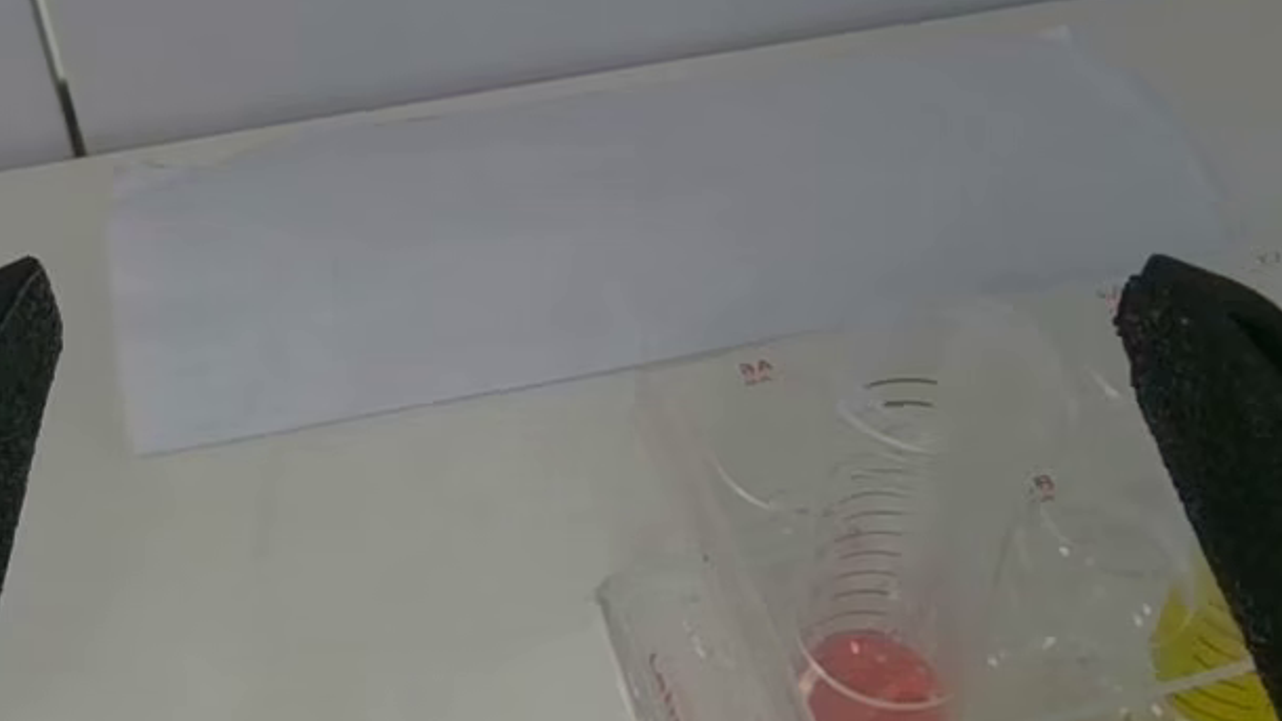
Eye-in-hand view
[request] How big is the white sheet at 421,261 along its longest side?
[reply] about 30.9 cm
